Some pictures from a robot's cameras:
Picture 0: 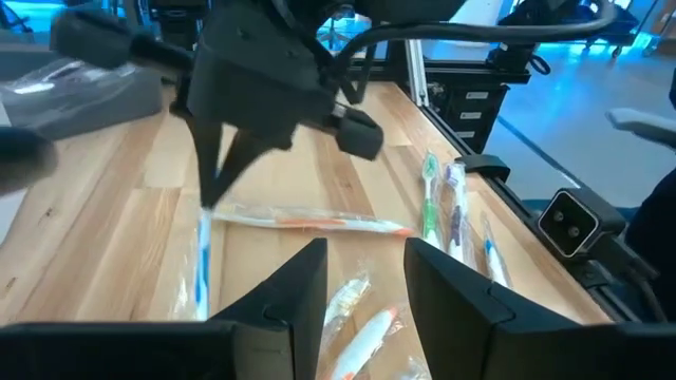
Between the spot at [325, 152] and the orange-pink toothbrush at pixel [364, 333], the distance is 234 mm.
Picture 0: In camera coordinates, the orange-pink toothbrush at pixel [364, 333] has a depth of 215 mm.
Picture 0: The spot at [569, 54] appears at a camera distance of 4571 mm.
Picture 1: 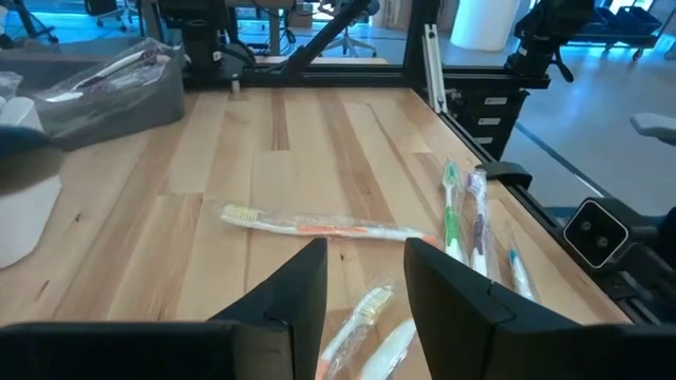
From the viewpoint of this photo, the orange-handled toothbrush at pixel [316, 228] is 301 mm away.
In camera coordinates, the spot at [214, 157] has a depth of 388 mm.
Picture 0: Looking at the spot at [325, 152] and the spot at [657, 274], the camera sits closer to the spot at [657, 274].
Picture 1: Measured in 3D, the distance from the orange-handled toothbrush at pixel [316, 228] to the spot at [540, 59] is 589 mm.
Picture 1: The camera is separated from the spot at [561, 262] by 288 mm.
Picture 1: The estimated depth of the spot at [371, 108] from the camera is 535 mm.
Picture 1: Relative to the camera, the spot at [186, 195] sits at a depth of 330 mm.
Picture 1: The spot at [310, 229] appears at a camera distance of 300 mm.
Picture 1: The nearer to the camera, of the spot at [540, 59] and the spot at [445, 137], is the spot at [445, 137].
